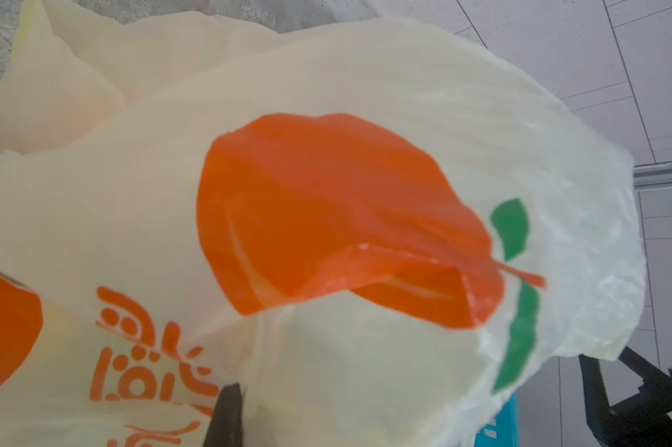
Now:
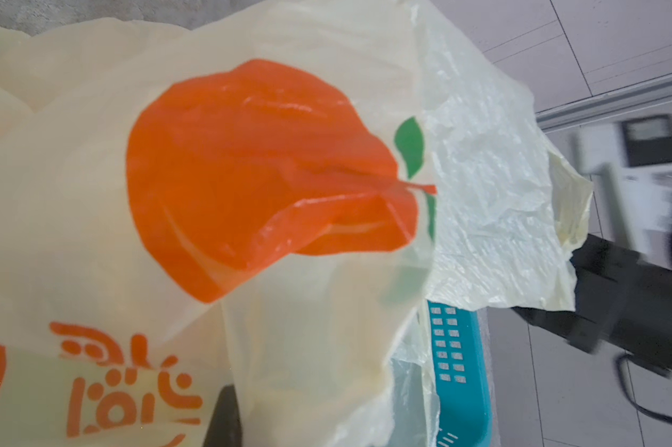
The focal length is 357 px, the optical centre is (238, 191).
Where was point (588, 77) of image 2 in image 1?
[653, 144]
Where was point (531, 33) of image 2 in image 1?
[596, 91]
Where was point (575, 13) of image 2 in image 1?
[648, 77]
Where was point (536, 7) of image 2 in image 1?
[606, 66]
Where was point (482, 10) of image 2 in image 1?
[547, 62]
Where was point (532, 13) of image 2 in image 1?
[601, 72]
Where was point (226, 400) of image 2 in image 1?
on the gripper
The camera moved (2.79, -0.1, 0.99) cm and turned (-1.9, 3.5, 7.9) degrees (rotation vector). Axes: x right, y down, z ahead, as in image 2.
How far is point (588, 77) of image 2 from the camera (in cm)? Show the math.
In image 1: (653, 144)
Lens distortion: small, but non-square pixels can throw off triangulation
Estimated depth ≈ 64.2 cm
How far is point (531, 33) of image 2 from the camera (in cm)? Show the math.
In image 1: (596, 91)
Lens distortion: small, but non-square pixels can throw off triangulation
Estimated depth ≈ 56.6 cm
